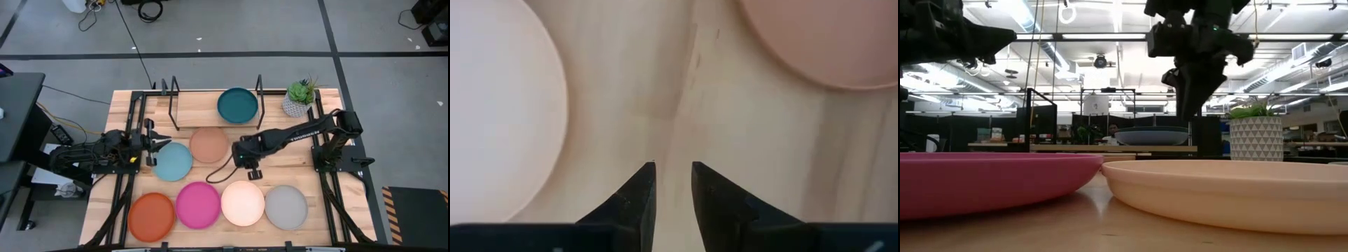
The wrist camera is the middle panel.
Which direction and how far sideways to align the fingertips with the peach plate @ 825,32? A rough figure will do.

12 cm to the right

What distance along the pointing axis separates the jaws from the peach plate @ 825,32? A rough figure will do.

10 cm

